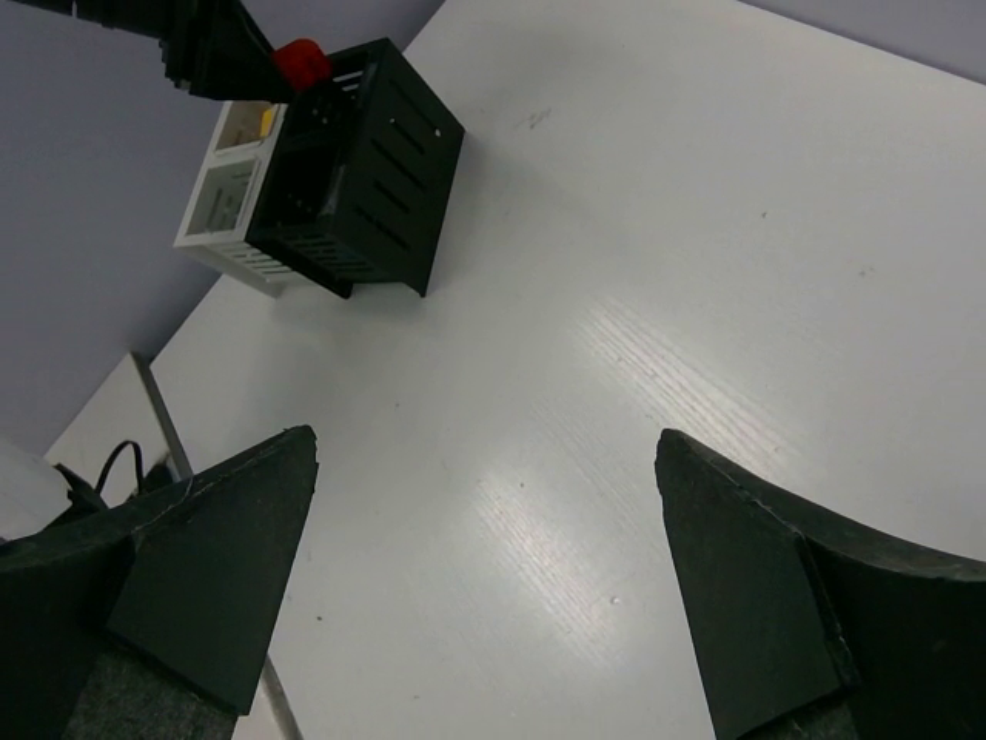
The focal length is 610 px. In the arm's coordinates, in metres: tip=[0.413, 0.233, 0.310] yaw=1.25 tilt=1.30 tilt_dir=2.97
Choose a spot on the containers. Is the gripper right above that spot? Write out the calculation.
Containers: at (393, 170)
Where the gripper would land: (713, 547)
Gap right in the picture ≈ -0.217 m
Gap up in the picture ≈ 0.318 m
Picture right, in the arm's axes = (cos(yaw), sin(yaw)) = (cos(1.25), sin(1.25)) = (0.315, 0.949)
Picture up, in the arm's axes = (-sin(yaw), cos(yaw)) = (-0.949, 0.315)
Move = gap right * picture right + gap up * picture up = -0.217 * (0.315, 0.949) + 0.318 * (-0.949, 0.315) = (-0.370, -0.106) m
Target = tip + move = (0.413, 0.233) + (-0.370, -0.106) = (0.043, 0.127) m
Distance to move = sqrt((-0.370)^2 + (-0.106)^2) = 0.385 m
Lined up (within 0.02 m)? 0.385 >= 0.02, so no
